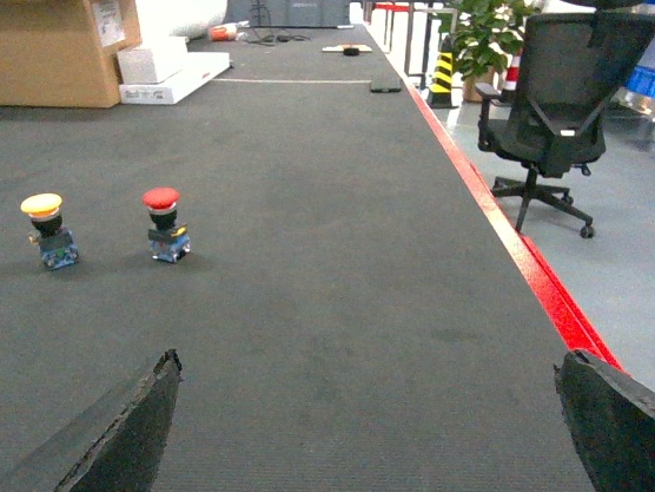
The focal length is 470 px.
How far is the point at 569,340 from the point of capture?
0.437 meters

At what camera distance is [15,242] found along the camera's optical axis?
1.890ft

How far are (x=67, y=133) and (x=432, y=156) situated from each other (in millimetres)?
743

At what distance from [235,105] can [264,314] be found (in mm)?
857

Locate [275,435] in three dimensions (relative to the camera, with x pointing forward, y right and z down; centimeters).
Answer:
(34.0, -3.8, 13.8)

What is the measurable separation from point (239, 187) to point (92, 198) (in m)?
0.218

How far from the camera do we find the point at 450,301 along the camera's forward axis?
489 millimetres

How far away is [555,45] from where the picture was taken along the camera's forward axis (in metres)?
1.865

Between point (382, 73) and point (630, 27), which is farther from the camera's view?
point (630, 27)

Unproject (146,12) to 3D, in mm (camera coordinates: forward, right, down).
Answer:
(1420, -540, -697)

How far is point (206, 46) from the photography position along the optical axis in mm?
2082

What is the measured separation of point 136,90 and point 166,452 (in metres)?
1.061

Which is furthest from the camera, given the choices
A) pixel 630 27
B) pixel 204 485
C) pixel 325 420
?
pixel 630 27

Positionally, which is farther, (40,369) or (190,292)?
(190,292)

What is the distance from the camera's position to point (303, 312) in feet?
1.530

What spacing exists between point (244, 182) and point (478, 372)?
0.498 m

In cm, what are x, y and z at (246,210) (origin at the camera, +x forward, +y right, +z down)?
(67.3, -11.4, -5.0)

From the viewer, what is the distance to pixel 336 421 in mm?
352

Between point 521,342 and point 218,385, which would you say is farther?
point 521,342

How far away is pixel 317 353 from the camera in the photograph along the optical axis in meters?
0.415

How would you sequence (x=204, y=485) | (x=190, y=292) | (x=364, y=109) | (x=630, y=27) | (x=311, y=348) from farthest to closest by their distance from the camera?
(x=630, y=27) > (x=364, y=109) > (x=190, y=292) > (x=311, y=348) > (x=204, y=485)

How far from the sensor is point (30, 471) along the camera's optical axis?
0.214 feet

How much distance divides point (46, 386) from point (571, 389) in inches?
15.88
